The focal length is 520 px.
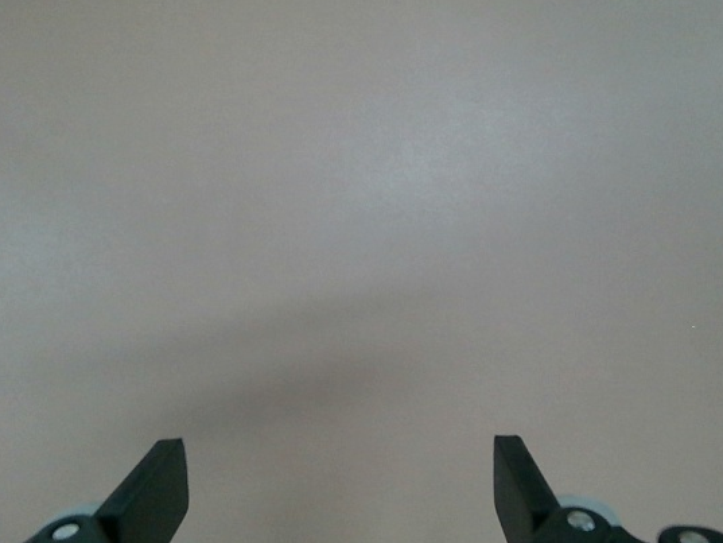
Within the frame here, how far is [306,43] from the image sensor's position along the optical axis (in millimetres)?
617

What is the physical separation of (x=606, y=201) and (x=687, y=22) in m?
0.23

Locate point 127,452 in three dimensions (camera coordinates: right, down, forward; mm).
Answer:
(-297, 228, 670)

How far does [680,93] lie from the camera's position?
0.60 metres

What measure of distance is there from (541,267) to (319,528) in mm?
433

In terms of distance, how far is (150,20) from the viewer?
621 millimetres

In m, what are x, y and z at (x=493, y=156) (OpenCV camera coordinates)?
(0.159, -0.138, 0.621)

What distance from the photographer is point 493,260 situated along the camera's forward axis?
2.075ft

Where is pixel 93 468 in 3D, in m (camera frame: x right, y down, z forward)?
(-0.341, 0.250, 0.673)

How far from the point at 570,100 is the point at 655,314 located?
0.926 feet

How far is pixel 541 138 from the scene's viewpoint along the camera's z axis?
0.62 m

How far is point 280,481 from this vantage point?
0.67 metres

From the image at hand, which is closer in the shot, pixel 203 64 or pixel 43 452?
pixel 203 64

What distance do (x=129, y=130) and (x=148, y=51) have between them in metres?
0.10

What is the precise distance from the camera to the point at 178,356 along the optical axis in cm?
65.7

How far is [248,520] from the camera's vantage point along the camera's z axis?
2.210 feet

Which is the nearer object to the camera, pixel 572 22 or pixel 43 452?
pixel 572 22

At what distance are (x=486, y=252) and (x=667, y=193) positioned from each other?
0.757ft

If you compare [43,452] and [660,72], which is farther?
[43,452]

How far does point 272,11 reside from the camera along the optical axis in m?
0.61

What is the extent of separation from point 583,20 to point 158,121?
0.53 meters
